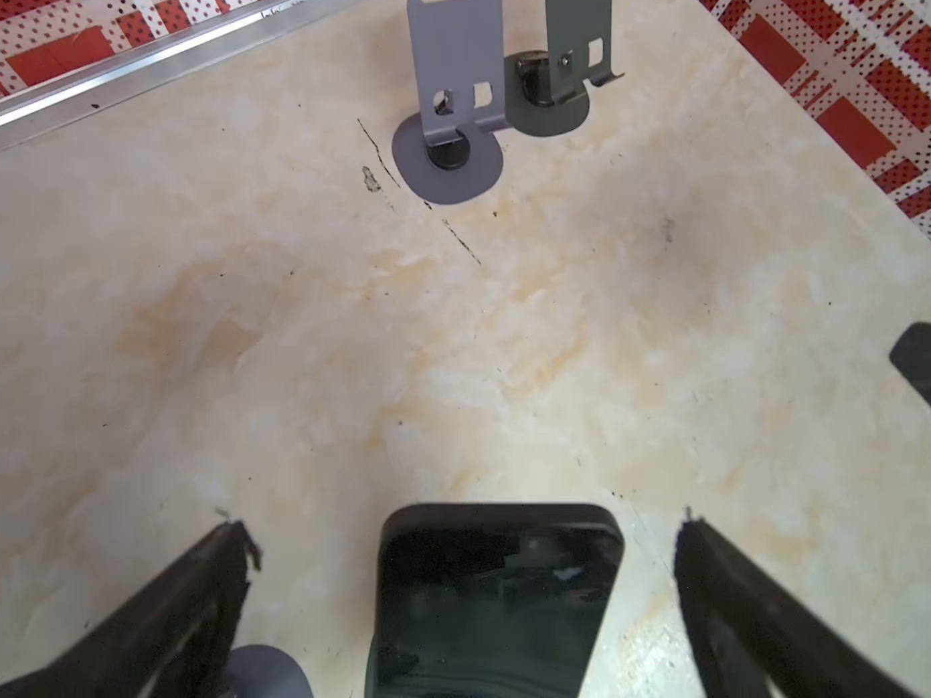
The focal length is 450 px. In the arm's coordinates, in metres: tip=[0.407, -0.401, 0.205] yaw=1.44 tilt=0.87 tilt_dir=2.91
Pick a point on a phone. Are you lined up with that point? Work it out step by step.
Phone: at (493, 596)
Where the gripper would land if it went straight down: (442, 539)
Error right in the image ~ 0.016 m
Error up in the image ~ -0.016 m
Image right, in the arm's axes = (cos(yaw), sin(yaw)) = (cos(1.44), sin(1.44)) = (0.130, 0.991)
Image up, in the arm's axes = (-sin(yaw), cos(yaw)) = (-0.991, 0.130)
Move = error right * image right + error up * image up = 0.016 * (0.130, 0.991) + (-0.016) * (-0.991, 0.130) = (0.018, 0.014) m
New position = tip + move = (0.407, -0.401) + (0.018, 0.014) = (0.425, -0.387) m
Distance to move = sqrt(0.018**2 + 0.014**2) = 0.023 m
Lined up (within 0.02 m)? 0.023 >= 0.02, so no
